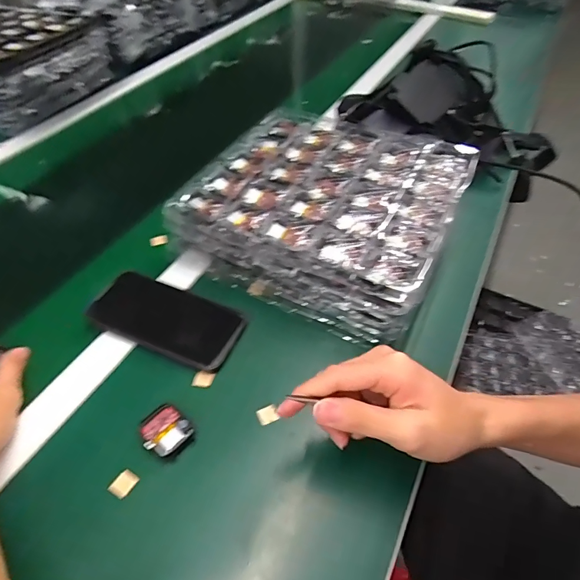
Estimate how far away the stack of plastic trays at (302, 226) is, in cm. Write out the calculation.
Edge pixels: (167, 201), (418, 307)
Real size parallel to the image plane: about 33.1 cm
Size in the image = sqrt((418 - 167)^2 + (307 - 201)^2) = 272 px
Focal length: about 410 px
Depth = focal length * real size / size in the image = 410 * 33.1 / 272 = 49.9 cm
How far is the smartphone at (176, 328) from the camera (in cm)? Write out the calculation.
Edge pixels: (102, 293), (232, 348)
Real size parallel to the image plane: about 15.0 cm
Size in the image = sqrt((232 - 102)^2 + (348 - 293)^2) = 141 px
Depth = focal length * real size / size in the image = 410 * 15.0 / 141 = 43.6 cm
